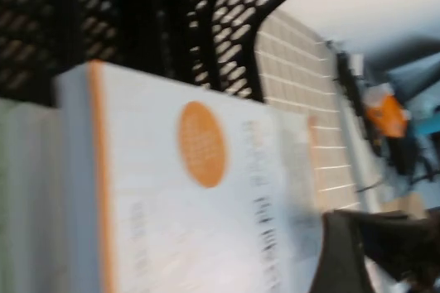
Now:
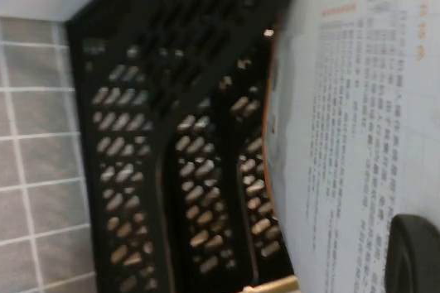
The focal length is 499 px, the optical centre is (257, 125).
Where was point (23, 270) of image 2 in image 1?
out of view
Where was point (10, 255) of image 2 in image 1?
out of view
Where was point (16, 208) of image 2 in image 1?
out of view
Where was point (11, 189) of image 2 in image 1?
out of view
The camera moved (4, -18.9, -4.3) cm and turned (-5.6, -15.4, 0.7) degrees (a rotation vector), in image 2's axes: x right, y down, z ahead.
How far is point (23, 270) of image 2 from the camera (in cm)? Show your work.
Match in image 1: out of view, so can't triangulate
Depth by eye ≈ 39.9 cm
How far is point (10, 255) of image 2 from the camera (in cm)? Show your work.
Match in image 1: out of view, so can't triangulate
Depth by eye ≈ 39.5 cm
